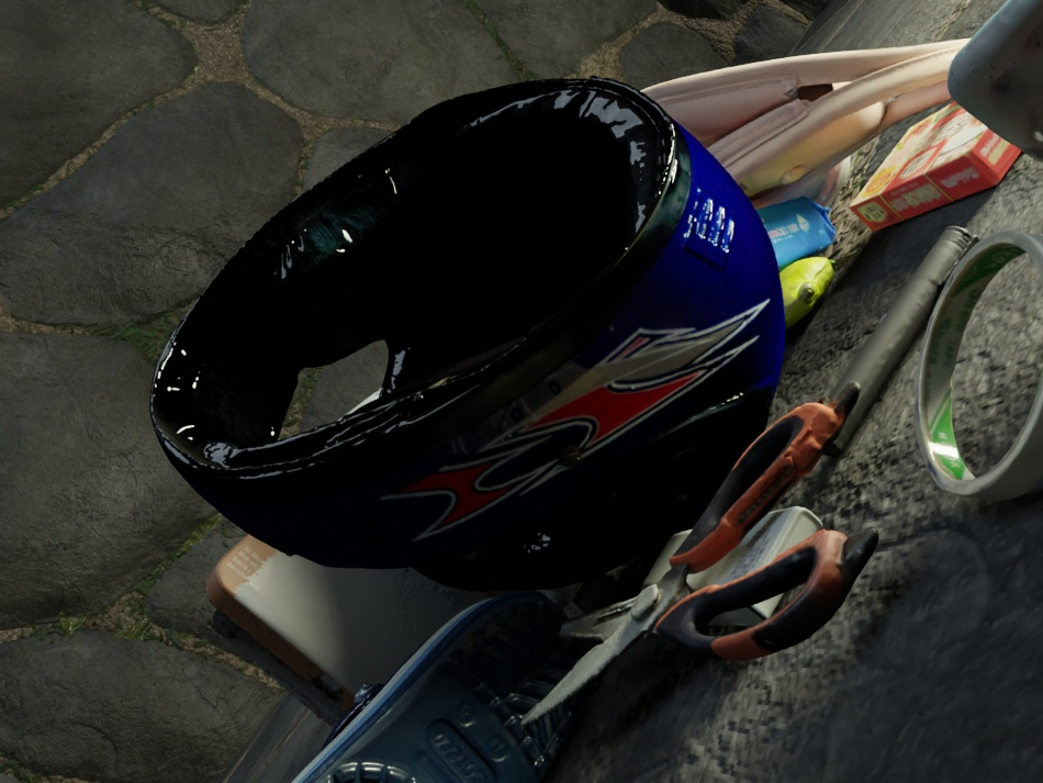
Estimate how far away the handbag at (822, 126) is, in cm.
68.1
